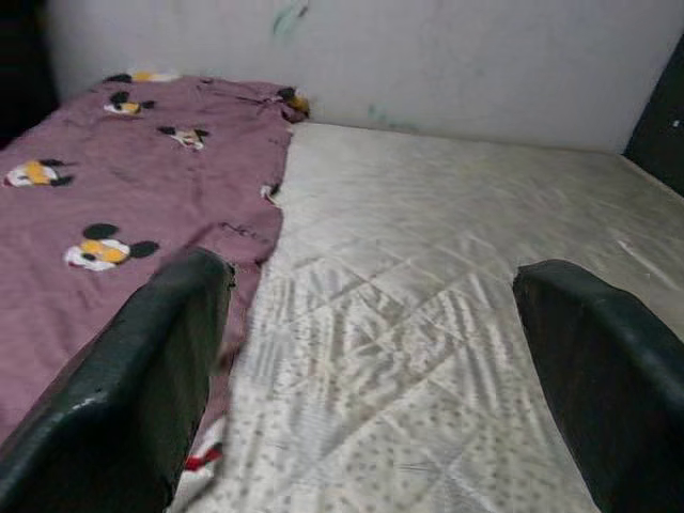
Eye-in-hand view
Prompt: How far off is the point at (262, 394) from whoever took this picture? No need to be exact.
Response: About 0.54 m.

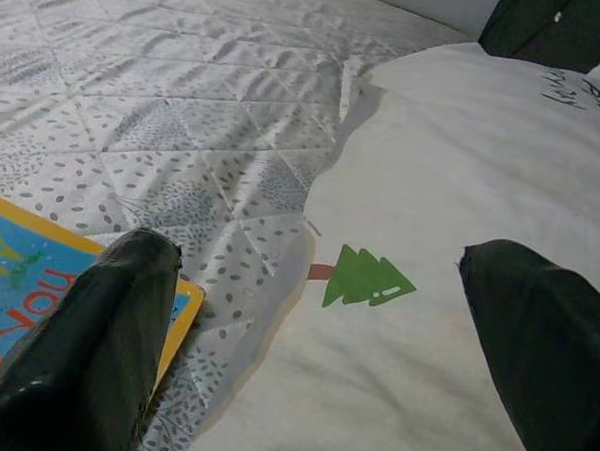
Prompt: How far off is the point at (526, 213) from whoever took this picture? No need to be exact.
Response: About 0.24 m.

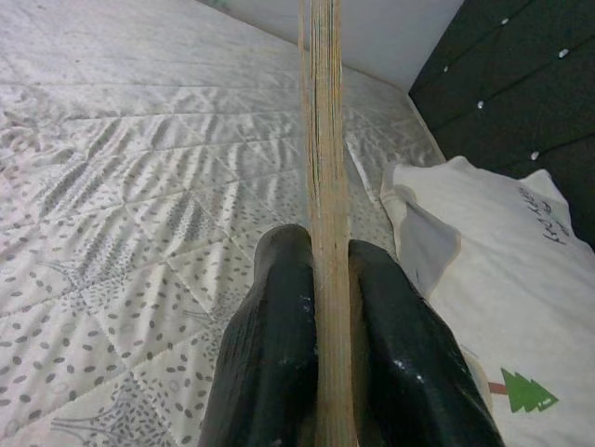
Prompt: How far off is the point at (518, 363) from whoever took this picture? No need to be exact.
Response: About 0.41 m.

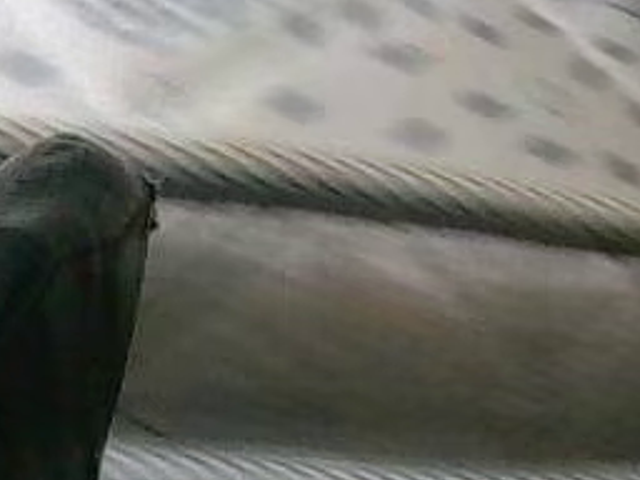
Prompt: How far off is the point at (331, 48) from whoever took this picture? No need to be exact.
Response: About 0.22 m.

